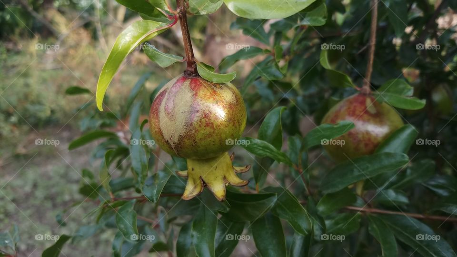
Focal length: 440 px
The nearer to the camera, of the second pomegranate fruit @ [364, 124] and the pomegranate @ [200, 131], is the pomegranate.
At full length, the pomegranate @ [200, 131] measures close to 3.6 inches.
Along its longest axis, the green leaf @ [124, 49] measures 2.5 inches.
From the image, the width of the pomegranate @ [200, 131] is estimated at 2.5 inches.
